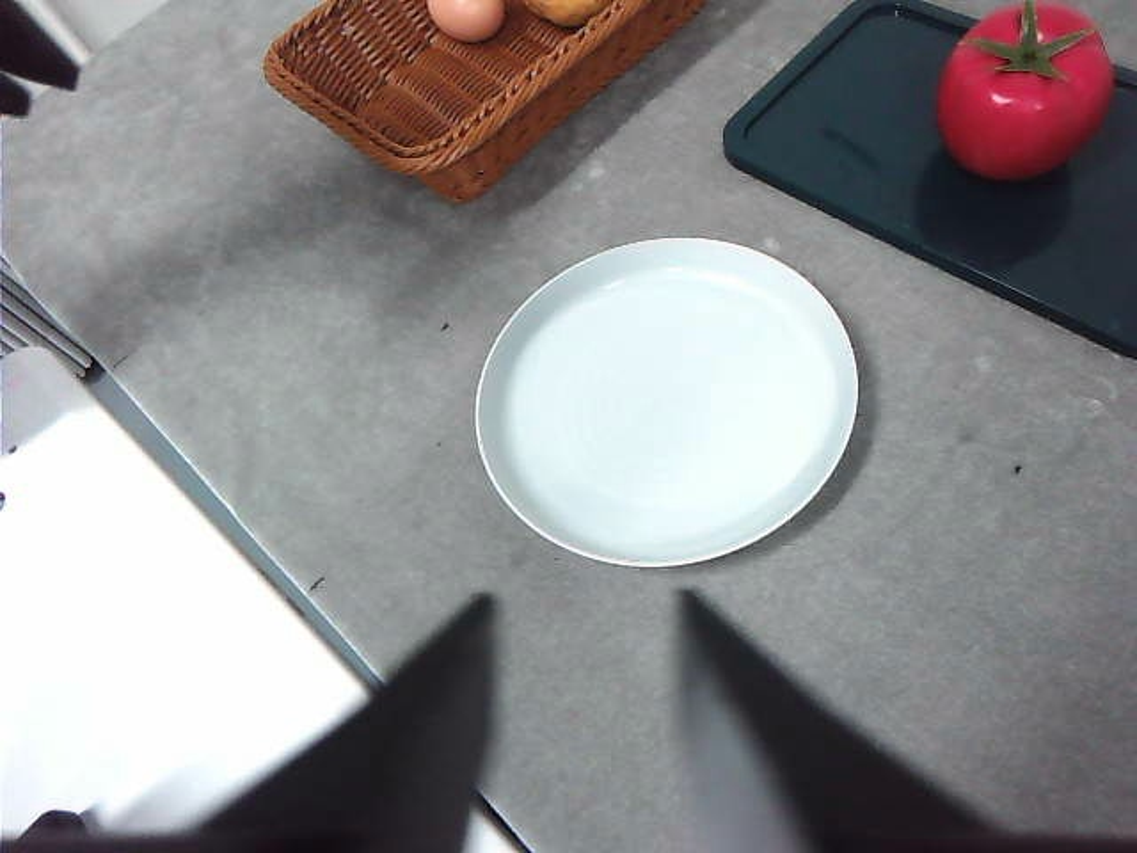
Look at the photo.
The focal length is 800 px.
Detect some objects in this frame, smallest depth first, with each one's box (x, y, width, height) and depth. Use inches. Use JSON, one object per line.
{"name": "red tomato", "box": [938, 0, 176, 179], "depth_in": 14.5}
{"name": "white plate", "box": [476, 238, 382, 329], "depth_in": 15.6}
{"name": "black tray", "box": [725, 0, 412, 357], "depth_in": 18.1}
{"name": "brown wicker basket", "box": [265, 0, 439, 201], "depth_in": 21.6}

